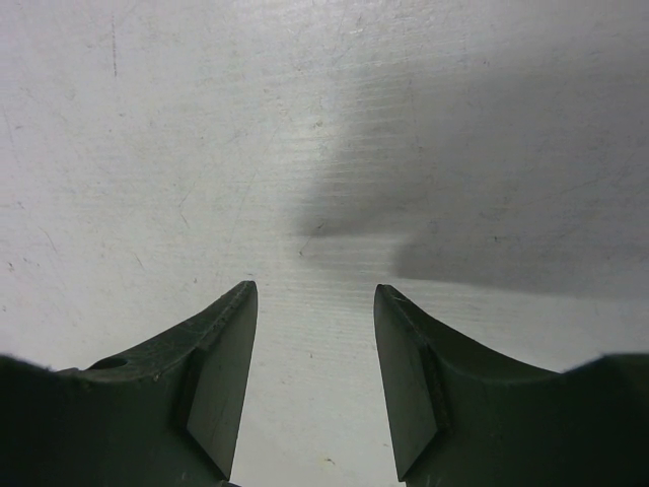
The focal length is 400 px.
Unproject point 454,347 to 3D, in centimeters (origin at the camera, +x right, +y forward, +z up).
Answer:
(2.8, 8.5, -2.3)

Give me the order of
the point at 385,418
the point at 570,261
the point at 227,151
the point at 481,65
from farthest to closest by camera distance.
1. the point at 385,418
2. the point at 227,151
3. the point at 570,261
4. the point at 481,65

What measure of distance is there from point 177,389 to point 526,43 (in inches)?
4.33

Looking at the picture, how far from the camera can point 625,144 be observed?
0.103 metres

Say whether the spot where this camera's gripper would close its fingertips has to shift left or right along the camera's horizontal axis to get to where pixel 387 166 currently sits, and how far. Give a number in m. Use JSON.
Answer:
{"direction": "right", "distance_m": 0.024}

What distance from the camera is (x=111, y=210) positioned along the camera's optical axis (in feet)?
0.649

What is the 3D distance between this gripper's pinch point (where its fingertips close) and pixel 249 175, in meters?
0.051

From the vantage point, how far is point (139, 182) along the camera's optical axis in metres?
0.178

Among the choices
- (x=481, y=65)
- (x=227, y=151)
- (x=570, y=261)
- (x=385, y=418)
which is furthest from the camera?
(x=385, y=418)

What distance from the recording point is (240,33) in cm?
12.2

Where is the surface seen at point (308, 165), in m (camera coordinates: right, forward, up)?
(-0.005, 0.141, 0.027)

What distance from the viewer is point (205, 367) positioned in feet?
0.272

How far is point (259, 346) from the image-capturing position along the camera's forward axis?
0.222 metres

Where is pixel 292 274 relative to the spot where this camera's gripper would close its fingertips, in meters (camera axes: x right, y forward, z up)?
(-0.010, 0.029, 0.004)

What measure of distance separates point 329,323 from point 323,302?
1.3 cm

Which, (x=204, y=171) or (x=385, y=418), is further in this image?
(x=385, y=418)

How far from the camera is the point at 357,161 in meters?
0.134

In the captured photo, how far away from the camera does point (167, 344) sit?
0.282ft

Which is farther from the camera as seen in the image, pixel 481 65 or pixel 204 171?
pixel 204 171

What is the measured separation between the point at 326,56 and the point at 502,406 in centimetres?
10.4

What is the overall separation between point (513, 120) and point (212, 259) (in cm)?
14.0

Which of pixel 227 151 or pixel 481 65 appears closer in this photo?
pixel 481 65

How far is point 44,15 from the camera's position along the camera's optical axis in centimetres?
14.3

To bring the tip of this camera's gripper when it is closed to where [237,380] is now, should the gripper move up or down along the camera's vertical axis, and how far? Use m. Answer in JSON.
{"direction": "down", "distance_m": 0.022}

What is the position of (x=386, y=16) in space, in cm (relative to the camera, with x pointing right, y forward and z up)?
(1.7, 10.5, 6.0)

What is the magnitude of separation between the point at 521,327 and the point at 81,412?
147 millimetres

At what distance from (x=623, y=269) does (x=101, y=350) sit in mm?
329
